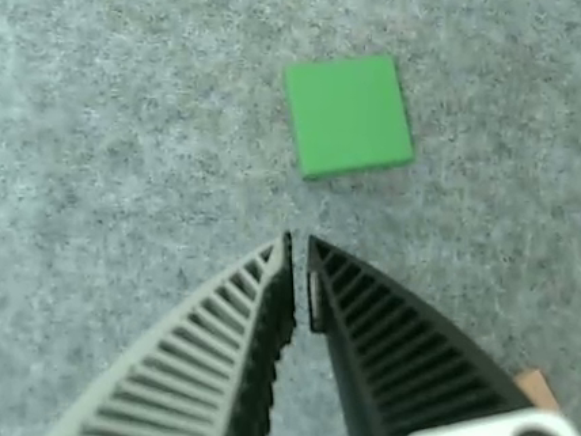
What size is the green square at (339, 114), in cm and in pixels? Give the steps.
Physical span ≈ 3.3 cm
Edges: (292, 122), (405, 105)
Apparent span = √((405 − 292)² + (122 − 105)²) = 114 px
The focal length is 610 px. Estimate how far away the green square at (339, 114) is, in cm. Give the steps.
Depth = focal length × physical span / apparent span = 610 × 3.3 / 114 = 17.7 cm
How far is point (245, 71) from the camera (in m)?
0.176
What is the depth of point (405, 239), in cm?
18.4
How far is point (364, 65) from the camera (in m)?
0.178
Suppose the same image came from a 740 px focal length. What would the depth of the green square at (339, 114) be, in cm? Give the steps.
Depth = focal length × physical span / apparent span = 740 × 3.3 / 114 = 21.4 cm
